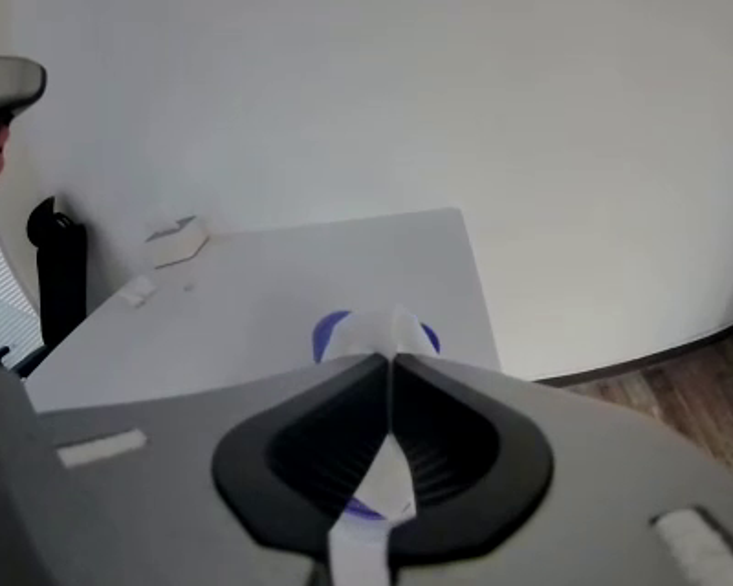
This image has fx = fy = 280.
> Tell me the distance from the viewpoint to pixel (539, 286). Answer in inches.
About 24.6 in.
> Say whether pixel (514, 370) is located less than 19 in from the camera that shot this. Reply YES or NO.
NO
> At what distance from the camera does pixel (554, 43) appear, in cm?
That's 28.6 cm.
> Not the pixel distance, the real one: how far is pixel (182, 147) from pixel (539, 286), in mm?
I get 959 mm.
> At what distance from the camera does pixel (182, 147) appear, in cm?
Estimated at 55.6 cm.
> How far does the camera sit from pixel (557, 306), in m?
Around 0.658 m.
